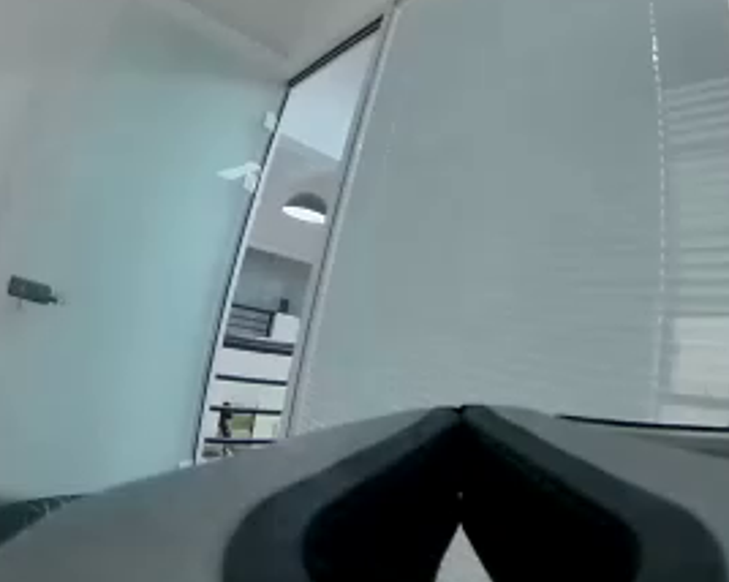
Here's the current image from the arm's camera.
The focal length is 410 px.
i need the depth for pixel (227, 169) Pixel (227, 169) sits about 1957 mm away.
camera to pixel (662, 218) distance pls That's 488 mm.
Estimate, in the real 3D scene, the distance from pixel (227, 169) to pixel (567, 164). Approximately 1718 mm.
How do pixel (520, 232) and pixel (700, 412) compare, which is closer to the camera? Pixel (700, 412) is the nearer one.
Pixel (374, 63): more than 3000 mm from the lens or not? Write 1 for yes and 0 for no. 0
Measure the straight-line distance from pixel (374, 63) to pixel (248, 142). Roughly 952 mm in a straight line.
